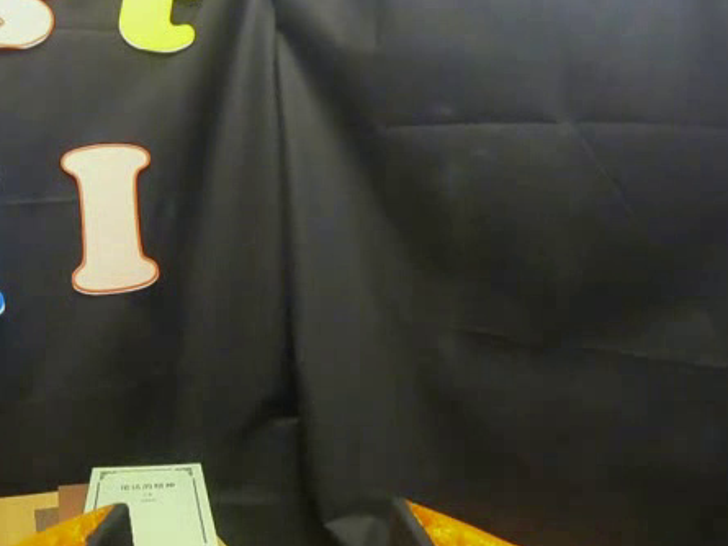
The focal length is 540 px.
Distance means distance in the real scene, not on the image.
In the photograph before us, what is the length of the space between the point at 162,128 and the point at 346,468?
805mm

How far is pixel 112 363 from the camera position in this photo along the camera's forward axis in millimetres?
812

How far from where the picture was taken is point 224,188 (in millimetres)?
914

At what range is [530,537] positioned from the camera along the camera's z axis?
30.98 inches

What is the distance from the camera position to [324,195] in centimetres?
91.7

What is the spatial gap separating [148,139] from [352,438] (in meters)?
0.734

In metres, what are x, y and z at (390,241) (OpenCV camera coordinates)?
(0.049, -0.065, 0.943)

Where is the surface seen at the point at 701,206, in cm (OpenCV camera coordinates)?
(53.3, -11.9, 68.5)

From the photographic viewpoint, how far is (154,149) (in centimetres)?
85.4

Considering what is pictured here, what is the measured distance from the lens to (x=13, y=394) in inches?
27.38

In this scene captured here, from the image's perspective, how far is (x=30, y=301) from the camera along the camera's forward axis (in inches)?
28.23

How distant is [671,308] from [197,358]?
2.736 ft

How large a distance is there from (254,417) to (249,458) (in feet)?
0.331

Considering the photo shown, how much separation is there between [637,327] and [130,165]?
893mm

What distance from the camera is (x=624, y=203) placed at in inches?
29.44

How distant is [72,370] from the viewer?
76.6 centimetres

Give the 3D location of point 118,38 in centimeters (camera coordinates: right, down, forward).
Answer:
(-43.0, -50.8, 79.8)

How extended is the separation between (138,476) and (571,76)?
3.198ft
